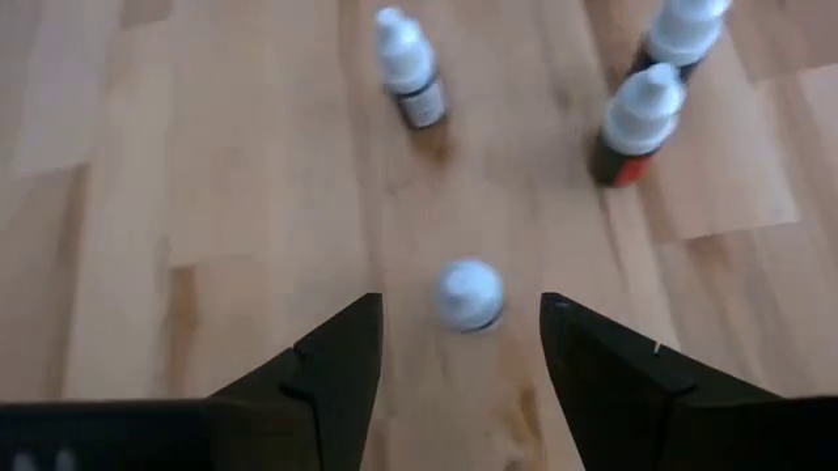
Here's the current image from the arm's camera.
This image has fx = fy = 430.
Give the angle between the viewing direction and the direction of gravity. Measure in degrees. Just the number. 19
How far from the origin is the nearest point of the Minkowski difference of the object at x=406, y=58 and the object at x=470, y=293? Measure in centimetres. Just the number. 6.3
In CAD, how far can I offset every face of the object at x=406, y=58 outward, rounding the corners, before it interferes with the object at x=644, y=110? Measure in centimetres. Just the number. 5.3
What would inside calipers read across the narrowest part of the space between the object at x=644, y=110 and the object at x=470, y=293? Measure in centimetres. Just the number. 5.0
